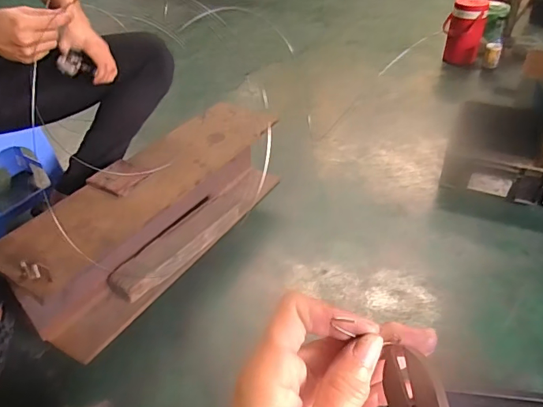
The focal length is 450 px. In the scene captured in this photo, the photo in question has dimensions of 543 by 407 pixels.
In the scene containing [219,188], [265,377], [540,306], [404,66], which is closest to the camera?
[265,377]

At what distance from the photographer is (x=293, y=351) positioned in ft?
0.68

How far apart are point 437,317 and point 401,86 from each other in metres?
1.17

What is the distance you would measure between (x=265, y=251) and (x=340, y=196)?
11.49 inches

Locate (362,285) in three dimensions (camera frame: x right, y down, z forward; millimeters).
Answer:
(200, 180, 998)

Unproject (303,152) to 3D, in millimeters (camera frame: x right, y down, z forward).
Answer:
(101, -162, 1435)

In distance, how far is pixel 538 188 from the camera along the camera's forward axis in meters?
1.16

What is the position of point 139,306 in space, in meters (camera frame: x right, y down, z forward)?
(-0.274, 0.215, 0.931)

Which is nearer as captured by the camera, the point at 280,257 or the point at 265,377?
the point at 265,377

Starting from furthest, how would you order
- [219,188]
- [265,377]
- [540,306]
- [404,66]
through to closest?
[404,66] > [219,188] > [540,306] > [265,377]

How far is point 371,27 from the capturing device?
2372 mm

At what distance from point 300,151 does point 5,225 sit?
0.85m

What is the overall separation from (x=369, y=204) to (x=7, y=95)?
35.57 inches

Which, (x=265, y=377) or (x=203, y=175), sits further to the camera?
(x=203, y=175)

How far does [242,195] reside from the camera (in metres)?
1.18

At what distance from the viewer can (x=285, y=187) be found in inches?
50.39

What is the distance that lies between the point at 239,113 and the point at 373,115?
629mm

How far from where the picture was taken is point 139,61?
1054mm

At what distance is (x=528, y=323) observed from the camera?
932 millimetres

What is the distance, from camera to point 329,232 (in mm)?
1118

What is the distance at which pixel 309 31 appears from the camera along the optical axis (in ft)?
8.02

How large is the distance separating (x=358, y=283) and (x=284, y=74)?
1308mm

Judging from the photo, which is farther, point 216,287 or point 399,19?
point 399,19
